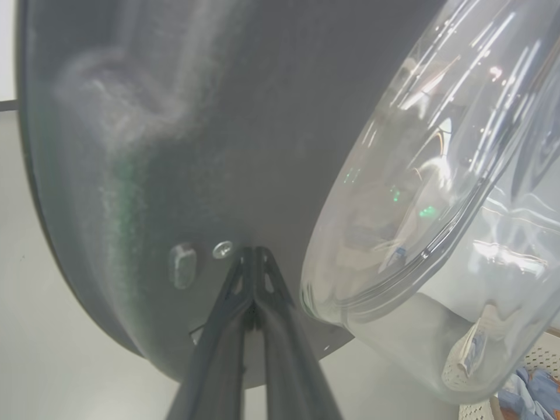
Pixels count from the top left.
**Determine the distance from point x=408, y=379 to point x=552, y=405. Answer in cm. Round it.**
22 centimeters

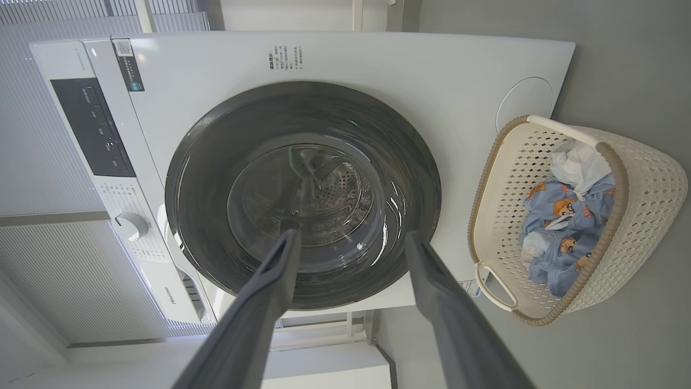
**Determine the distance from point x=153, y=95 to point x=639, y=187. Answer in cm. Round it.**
58 centimeters

